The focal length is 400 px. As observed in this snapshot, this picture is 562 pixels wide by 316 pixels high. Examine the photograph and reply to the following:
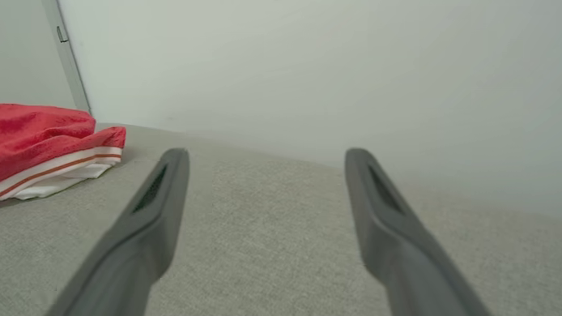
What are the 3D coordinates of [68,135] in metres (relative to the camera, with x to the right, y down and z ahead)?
(-0.220, -0.023, 0.396)

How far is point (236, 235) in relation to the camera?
0.31 meters

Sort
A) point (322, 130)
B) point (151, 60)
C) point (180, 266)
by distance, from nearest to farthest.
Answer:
1. point (180, 266)
2. point (322, 130)
3. point (151, 60)

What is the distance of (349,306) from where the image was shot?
0.795ft

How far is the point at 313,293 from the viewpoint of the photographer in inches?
9.94

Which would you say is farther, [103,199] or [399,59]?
[399,59]

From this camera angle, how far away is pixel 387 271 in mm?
81

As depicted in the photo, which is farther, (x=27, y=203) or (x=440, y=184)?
(x=440, y=184)

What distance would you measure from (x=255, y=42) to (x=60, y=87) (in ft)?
1.71

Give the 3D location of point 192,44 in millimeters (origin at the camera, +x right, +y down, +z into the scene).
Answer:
(-151, -194, 657)

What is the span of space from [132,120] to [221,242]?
624 millimetres

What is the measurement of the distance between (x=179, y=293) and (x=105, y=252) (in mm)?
198

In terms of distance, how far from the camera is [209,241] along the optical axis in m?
0.30

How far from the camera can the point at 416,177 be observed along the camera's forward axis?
0.54 metres

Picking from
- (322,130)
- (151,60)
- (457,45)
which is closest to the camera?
(457,45)

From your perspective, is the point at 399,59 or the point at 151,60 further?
the point at 151,60

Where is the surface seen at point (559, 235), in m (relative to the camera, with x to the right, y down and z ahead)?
(0.213, 0.059, 0.308)

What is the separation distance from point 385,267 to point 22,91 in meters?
0.91

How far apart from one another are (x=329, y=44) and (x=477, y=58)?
7.16 inches

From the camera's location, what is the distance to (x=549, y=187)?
0.46 meters

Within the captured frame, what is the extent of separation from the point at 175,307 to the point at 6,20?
757 millimetres

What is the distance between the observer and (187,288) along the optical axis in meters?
0.26

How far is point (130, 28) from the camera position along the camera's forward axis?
0.72m
